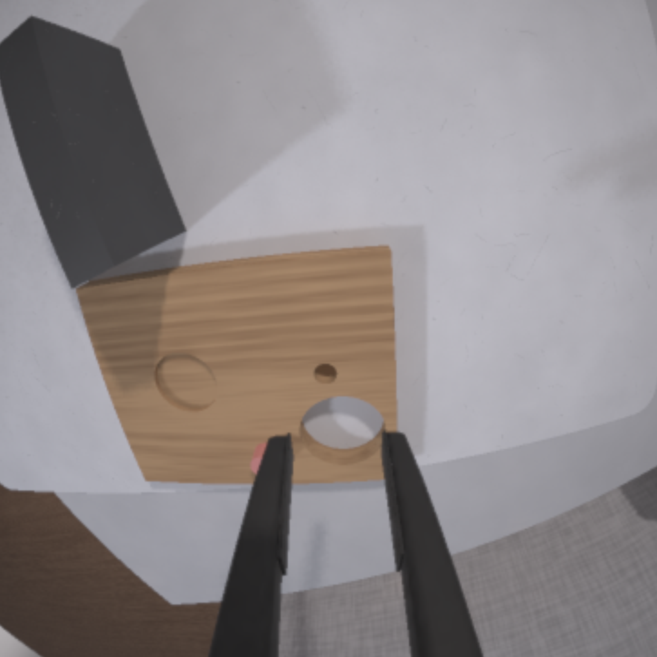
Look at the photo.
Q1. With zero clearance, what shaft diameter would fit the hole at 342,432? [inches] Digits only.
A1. 2.0

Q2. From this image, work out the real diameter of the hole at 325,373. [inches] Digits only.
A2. 0.5

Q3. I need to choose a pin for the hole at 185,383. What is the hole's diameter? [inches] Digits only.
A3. 1.5

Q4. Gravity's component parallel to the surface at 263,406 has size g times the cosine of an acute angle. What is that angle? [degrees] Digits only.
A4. 90

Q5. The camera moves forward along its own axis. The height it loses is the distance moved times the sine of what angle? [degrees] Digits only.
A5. 67

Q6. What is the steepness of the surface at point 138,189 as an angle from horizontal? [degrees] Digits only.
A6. 90

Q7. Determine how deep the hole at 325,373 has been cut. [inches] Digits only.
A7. 0.3

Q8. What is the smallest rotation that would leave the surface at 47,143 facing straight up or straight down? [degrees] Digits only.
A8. 0

